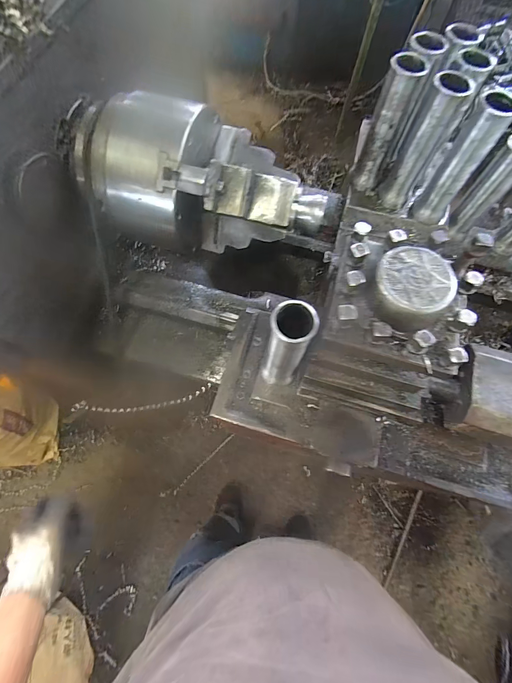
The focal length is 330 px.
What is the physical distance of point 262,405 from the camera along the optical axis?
519mm

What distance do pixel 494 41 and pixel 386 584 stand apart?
2.375 meters

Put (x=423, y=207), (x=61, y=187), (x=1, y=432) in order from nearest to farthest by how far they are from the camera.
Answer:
(x=61, y=187) < (x=423, y=207) < (x=1, y=432)

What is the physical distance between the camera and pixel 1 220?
0.406 metres

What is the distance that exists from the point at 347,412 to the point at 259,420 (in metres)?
0.135

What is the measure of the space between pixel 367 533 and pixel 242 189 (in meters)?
1.284

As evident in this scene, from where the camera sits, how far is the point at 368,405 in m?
0.486

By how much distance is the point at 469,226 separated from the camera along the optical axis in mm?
594

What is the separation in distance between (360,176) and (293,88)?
1.802m

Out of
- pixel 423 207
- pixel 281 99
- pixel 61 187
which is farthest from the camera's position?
pixel 281 99

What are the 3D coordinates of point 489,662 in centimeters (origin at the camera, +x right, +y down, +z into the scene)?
(78.9, 108.5, 110.7)

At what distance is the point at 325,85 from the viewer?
2011mm

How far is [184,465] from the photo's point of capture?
130.6cm

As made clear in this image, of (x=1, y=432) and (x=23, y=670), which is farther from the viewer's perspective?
(x=1, y=432)

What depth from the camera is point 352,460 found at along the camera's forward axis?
0.476 m

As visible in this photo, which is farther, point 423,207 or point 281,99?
point 281,99

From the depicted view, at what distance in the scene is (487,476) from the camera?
49.3cm

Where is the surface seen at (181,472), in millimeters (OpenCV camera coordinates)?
(-297, 519, 1297)

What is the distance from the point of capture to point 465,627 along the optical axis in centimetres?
113.5

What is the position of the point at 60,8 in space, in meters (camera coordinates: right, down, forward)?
(-0.236, -0.402, 0.394)

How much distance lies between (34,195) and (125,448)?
110.5 centimetres

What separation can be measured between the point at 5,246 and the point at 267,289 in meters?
0.489

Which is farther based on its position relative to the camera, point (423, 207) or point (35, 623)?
point (423, 207)
